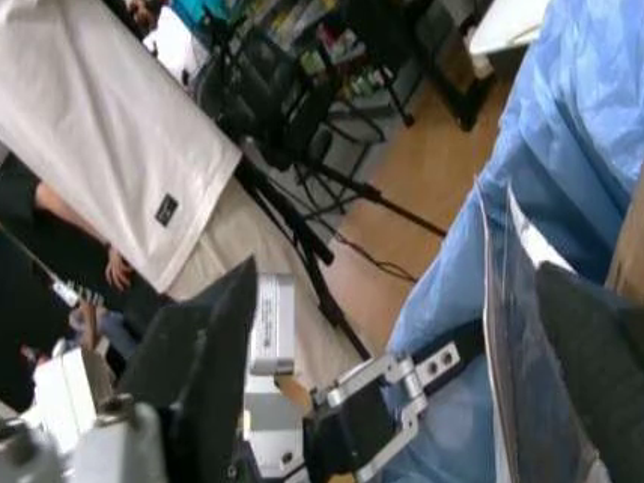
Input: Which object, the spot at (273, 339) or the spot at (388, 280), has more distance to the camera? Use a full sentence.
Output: From the camera's viewpoint, the farther of the spot at (273, 339) and the spot at (388, 280) is the spot at (388, 280).
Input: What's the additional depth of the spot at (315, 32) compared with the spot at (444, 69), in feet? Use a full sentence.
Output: From the viewpoint, the spot at (315, 32) is farther than the spot at (444, 69) by approximately 3.0 ft.
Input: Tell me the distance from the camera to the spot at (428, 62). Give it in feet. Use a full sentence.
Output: The picture puts the spot at (428, 62) at a depth of 6.8 ft.
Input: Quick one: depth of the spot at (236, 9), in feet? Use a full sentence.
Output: From where the picture was taken, the spot at (236, 9) is about 12.7 ft away.
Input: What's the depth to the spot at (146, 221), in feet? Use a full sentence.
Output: The camera sees the spot at (146, 221) at a depth of 3.5 ft.
